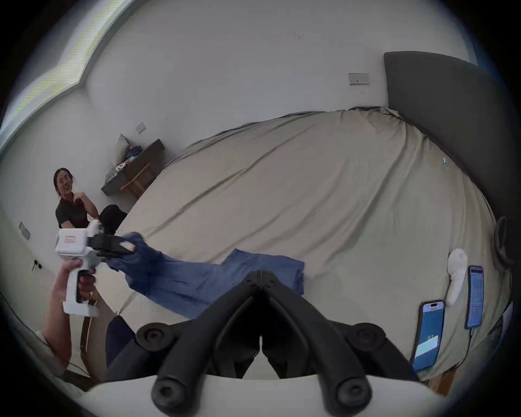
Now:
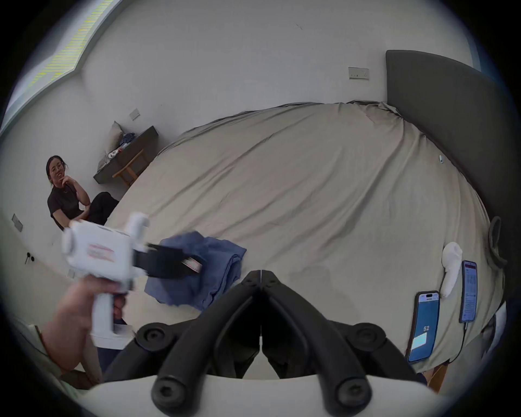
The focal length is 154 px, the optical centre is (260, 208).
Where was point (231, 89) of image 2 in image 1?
[234, 101]
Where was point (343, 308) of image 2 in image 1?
[349, 318]
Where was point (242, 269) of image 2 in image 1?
hidden
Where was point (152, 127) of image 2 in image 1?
[158, 140]
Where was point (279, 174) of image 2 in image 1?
[285, 187]
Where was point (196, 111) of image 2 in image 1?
[201, 124]
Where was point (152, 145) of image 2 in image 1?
[158, 158]
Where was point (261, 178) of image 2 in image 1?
[267, 191]
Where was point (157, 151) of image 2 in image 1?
[164, 164]
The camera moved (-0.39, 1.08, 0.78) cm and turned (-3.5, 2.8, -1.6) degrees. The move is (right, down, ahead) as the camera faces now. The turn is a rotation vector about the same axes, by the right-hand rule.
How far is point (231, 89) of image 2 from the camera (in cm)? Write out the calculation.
In image 1: (234, 101)
Lens distortion: too large to triangulate
Depth by eye: about 99.4 cm
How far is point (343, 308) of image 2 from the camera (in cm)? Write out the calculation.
In image 1: (349, 318)
Lens distortion: too large to triangulate
Depth by eye: about 21.8 cm
